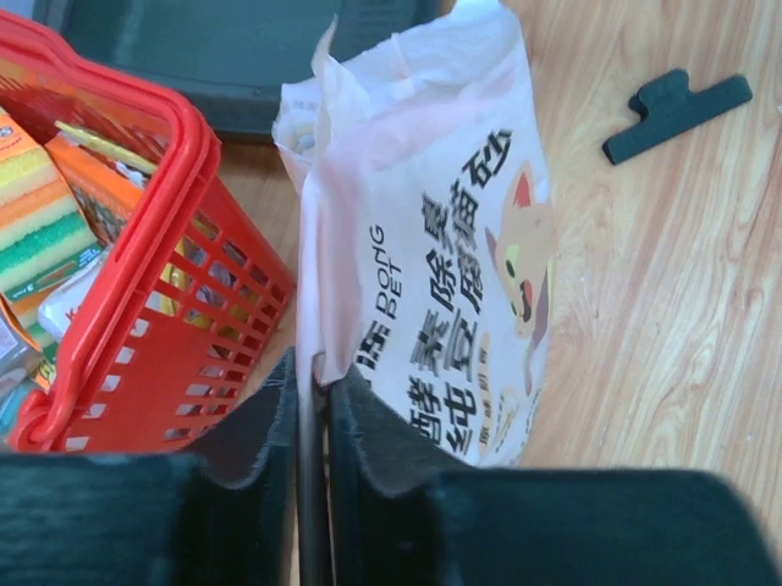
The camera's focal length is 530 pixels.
Operator: If we cropped this photo down to only its right half, would the black clip still be in it?
Robot: Yes.
Operator: To drag the black clip toward the centre of the photo, which way should it be pulled, left or right?
Robot: Left.
